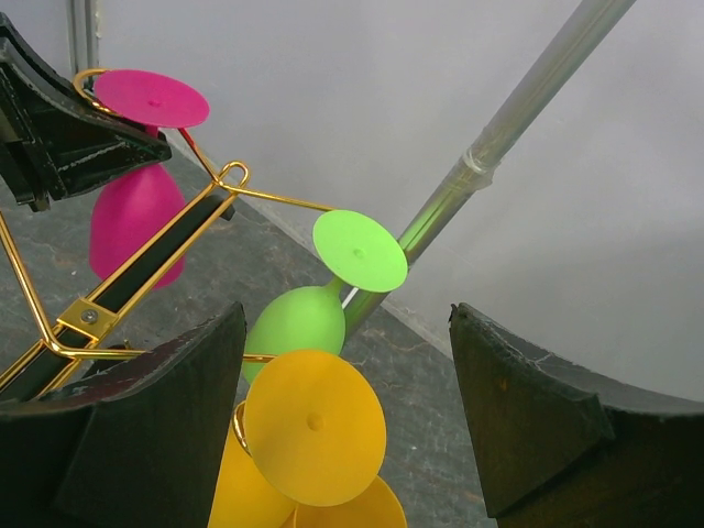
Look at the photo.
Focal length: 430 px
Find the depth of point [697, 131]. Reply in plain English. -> Around 37.7 cm.
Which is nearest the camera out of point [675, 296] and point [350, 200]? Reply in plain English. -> I'd say point [675, 296].
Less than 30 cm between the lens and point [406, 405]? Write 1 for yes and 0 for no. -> 0
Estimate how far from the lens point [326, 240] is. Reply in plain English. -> Looks like 29.5 cm.
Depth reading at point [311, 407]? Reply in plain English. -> Roughly 21.3 cm from the viewpoint.
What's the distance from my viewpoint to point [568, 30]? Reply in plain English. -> About 21.2 cm.
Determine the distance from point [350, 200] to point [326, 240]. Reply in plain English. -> Approximately 30.9 cm.
